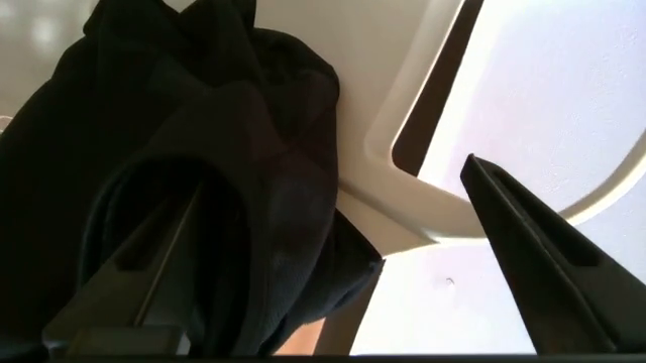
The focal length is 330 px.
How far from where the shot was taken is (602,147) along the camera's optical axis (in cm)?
32.2

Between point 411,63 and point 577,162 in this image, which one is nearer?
point 411,63

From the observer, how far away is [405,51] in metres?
0.196

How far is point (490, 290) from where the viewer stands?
1.313 ft

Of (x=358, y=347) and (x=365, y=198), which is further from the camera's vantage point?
(x=358, y=347)

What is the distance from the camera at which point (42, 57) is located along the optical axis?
328mm

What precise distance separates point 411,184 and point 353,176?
0.095ft

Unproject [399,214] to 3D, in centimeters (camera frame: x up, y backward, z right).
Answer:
(-1.5, -15.6, 3.6)

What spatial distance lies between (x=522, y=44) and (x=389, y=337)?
458mm

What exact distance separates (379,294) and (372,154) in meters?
0.438

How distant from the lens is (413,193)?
0.158m

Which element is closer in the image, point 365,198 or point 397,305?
point 365,198

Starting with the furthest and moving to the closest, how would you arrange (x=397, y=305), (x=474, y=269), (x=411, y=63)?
(x=397, y=305) → (x=474, y=269) → (x=411, y=63)

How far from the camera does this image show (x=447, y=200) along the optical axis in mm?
153

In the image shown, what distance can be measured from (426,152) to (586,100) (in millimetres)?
207

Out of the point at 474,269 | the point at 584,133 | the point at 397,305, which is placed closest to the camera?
the point at 584,133

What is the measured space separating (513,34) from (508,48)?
1.7cm

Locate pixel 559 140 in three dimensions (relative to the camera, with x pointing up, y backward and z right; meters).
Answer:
(0.046, -0.355, 0.256)

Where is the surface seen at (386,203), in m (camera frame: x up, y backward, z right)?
(-0.010, -0.159, 0.030)

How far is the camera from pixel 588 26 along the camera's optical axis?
341mm

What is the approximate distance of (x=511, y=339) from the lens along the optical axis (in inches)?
14.72

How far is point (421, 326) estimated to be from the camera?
478 mm

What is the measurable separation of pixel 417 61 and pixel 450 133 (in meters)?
0.310
